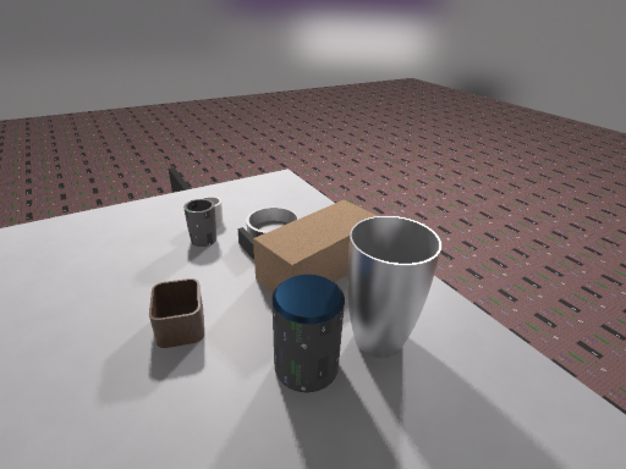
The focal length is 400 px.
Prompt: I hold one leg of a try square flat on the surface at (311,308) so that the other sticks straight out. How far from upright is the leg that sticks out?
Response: ~0°

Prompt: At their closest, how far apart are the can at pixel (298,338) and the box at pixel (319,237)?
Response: ~6.3 cm

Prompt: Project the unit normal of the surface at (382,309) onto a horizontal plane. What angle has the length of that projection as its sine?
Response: ~86°

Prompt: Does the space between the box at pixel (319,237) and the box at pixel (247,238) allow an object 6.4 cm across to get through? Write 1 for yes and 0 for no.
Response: 0

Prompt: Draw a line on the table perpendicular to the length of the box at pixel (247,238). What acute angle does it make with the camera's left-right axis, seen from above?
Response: ~35°

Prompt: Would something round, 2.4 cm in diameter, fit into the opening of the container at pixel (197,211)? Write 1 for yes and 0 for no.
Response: 1

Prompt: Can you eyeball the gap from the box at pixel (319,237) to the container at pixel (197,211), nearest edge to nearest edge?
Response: ~12.1 cm

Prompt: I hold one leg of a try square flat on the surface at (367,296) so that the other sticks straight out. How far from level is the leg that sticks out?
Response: ~3°

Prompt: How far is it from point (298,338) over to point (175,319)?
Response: ~16.3 cm

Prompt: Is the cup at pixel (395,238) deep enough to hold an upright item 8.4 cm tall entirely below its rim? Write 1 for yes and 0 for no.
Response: 1

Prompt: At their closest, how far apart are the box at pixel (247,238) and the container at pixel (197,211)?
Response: ~3.8 cm

